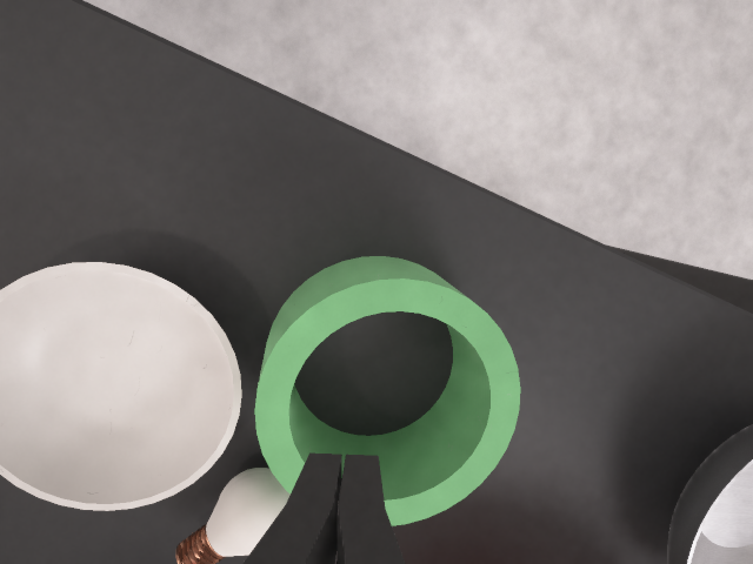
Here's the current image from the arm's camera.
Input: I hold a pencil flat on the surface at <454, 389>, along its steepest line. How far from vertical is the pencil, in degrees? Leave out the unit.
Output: 0
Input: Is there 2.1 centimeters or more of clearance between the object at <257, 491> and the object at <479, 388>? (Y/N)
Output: N
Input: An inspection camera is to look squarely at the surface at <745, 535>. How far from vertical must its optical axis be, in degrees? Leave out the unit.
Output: 0
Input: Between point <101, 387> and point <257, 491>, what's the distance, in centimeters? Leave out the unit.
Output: 7.9
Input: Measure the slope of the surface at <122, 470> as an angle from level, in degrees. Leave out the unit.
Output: 50
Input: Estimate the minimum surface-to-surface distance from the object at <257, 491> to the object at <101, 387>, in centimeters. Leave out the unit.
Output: 1.6
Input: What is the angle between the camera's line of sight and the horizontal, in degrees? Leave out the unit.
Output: 75
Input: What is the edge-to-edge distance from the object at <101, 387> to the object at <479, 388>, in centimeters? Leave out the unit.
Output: 0.7
